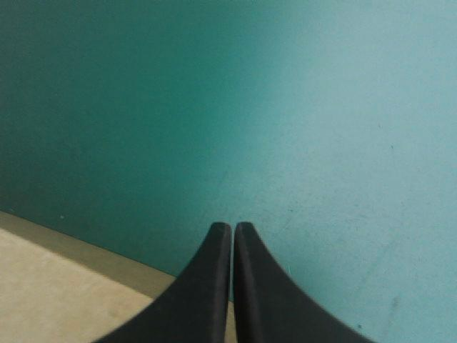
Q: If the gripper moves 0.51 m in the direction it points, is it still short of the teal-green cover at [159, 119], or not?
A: Nope.
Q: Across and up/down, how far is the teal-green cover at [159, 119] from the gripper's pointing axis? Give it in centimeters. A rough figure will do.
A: Left 8 cm, then down 4 cm.
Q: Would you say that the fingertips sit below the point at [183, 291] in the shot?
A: Nope.
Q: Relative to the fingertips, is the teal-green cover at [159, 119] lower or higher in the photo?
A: Higher.
